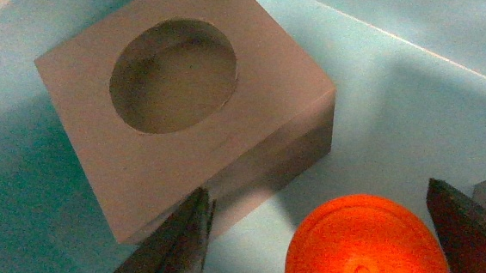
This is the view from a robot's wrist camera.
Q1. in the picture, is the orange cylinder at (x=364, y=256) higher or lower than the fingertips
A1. lower

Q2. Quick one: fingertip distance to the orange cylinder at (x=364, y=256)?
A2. approximately 24mm

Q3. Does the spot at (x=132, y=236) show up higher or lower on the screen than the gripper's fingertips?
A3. lower

